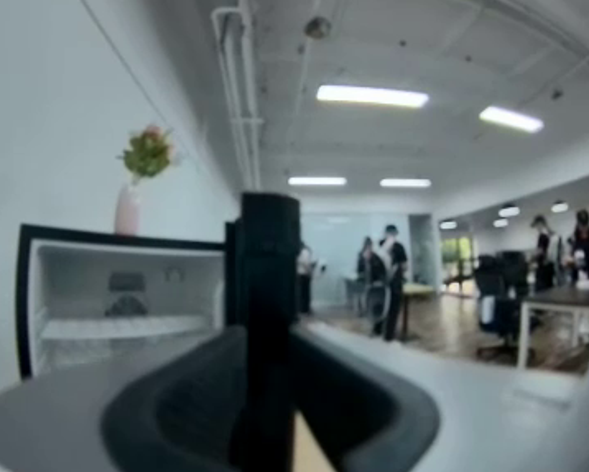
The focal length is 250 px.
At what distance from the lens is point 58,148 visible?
0.588 m

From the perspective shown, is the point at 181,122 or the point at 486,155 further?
the point at 486,155

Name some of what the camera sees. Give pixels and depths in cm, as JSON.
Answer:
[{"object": "small plant", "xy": [148, 155], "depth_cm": 50.2}, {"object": "dark vertical strip", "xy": [265, 280], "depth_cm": 10.8}]

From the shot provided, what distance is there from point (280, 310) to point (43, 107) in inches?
38.16

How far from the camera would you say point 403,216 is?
5413mm

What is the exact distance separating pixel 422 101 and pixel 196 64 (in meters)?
2.486

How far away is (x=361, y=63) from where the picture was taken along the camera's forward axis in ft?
9.065

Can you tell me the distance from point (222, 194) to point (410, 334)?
350.9cm

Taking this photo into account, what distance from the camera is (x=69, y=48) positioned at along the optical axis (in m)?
0.521

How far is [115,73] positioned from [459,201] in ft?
20.099

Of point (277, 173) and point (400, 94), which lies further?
point (277, 173)

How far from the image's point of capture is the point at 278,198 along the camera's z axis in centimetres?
11.1

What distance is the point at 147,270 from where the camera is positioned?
0.559 m

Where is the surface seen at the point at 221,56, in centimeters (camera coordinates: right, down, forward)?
(-55.8, -143.3, 161.4)

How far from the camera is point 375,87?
222.3cm

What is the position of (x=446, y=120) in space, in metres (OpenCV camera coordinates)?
(2.852, -2.029, 3.960)

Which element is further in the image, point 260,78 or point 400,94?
point 260,78

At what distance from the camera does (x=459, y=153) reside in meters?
5.106
